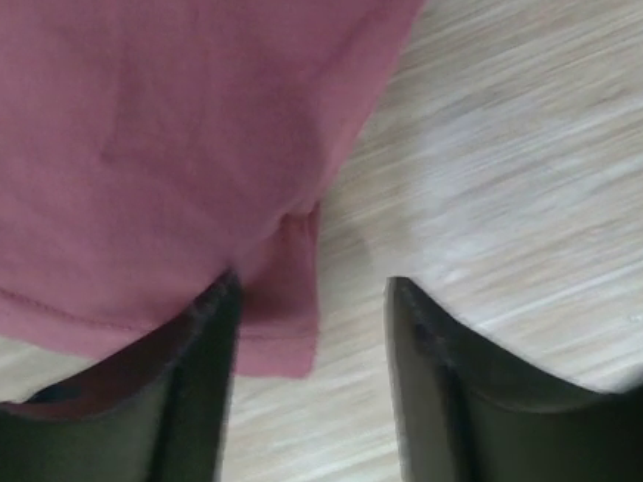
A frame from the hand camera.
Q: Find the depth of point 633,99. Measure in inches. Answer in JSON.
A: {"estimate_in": 5.8}
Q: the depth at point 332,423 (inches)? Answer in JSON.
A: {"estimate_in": 7.7}
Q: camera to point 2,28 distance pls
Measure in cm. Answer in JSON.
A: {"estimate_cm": 13.5}
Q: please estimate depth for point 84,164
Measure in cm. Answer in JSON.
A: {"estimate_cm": 15.0}
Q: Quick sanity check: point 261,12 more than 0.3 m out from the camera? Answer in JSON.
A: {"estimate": false}
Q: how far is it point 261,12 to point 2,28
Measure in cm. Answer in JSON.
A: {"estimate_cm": 6.2}
